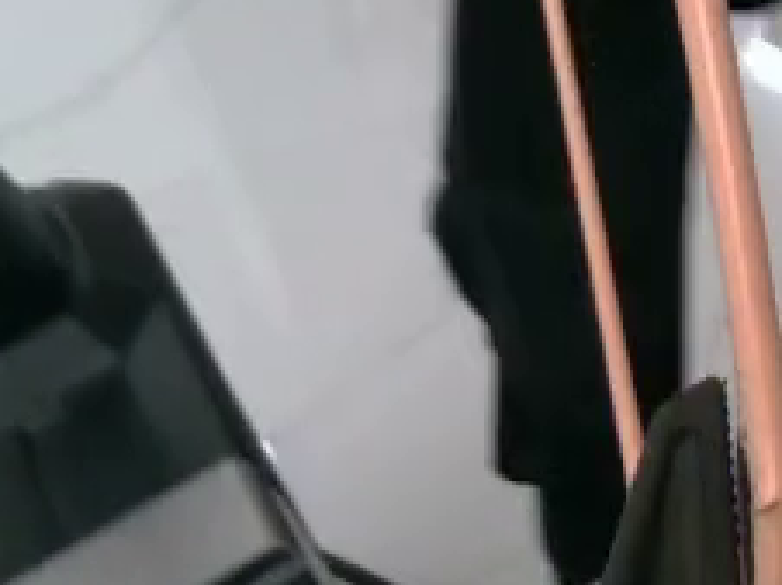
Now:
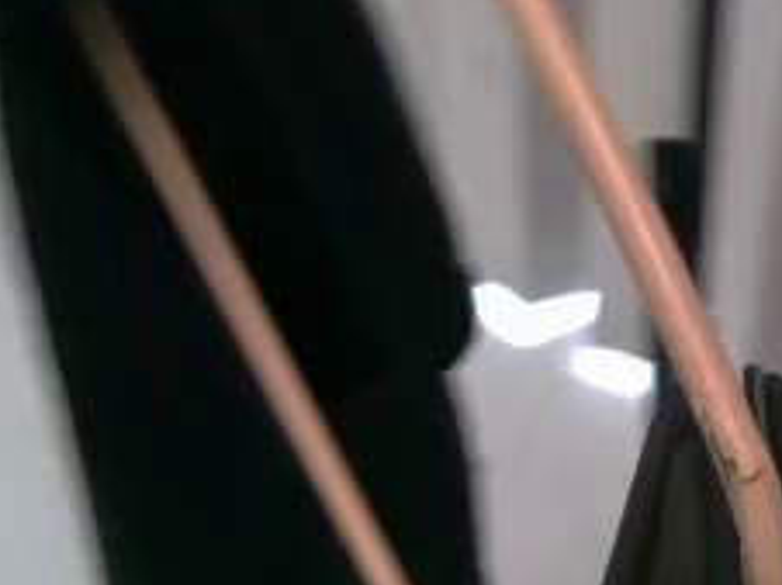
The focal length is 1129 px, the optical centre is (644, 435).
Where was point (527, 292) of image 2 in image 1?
out of view
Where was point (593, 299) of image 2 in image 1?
out of view
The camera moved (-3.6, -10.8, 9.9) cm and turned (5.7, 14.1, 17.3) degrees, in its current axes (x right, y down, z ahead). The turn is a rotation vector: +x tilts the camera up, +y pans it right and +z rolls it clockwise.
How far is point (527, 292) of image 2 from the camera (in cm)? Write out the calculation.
Match in image 1: out of view, so can't triangulate
Depth ≈ 154.6 cm
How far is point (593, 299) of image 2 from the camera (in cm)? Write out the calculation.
Match in image 1: out of view, so can't triangulate
Depth ≈ 150.7 cm
